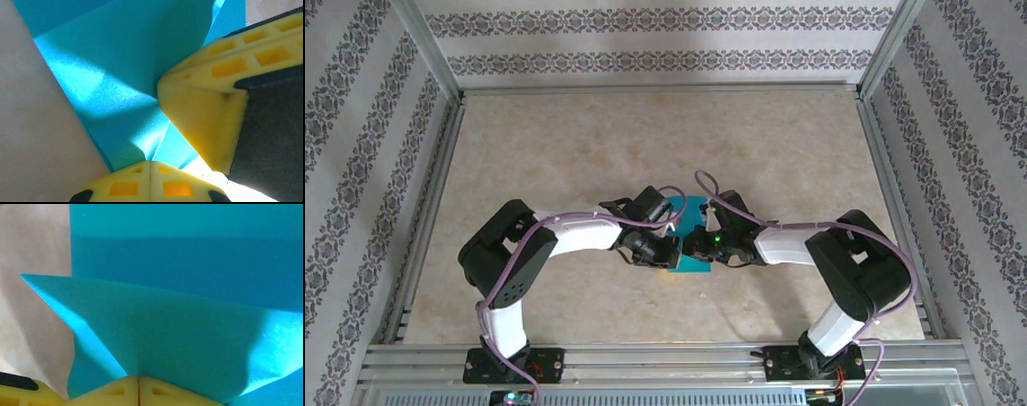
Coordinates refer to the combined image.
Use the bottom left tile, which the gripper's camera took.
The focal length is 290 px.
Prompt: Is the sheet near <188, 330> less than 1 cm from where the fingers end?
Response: No.

